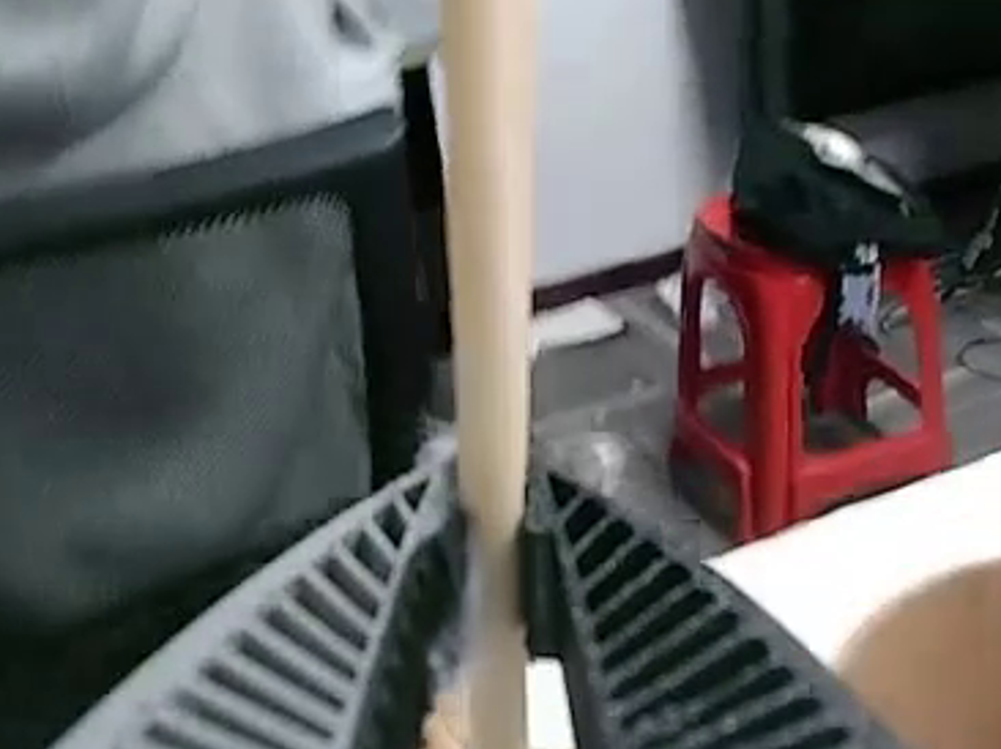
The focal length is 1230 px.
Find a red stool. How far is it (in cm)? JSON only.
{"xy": [786, 482], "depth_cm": 155.6}
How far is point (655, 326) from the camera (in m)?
2.212
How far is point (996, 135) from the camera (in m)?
2.394
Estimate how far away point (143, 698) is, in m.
0.093
